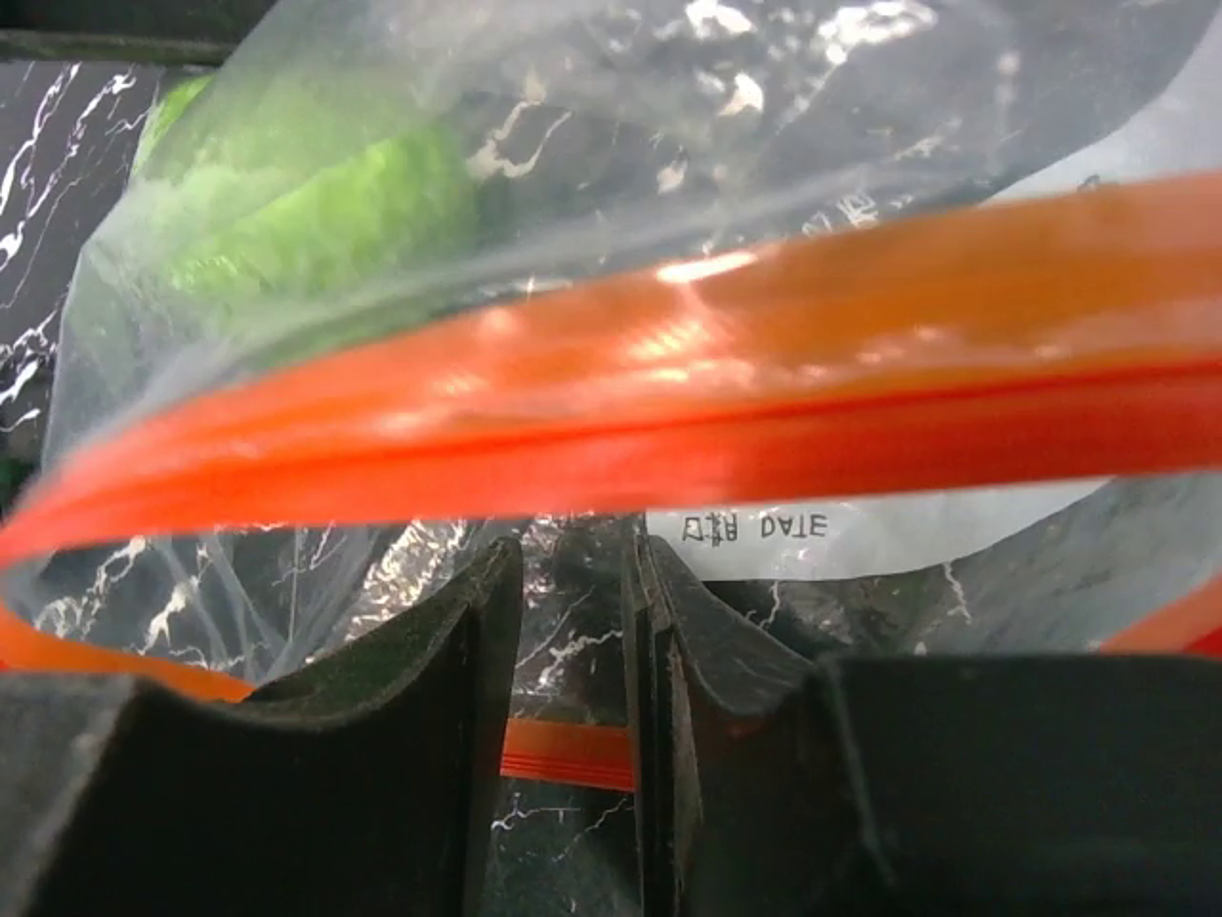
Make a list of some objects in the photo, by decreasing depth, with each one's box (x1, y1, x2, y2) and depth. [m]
- green object: [0, 457, 36, 516], 0.314 m
- clear plastic zip bag: [8, 0, 1134, 680], 0.204 m

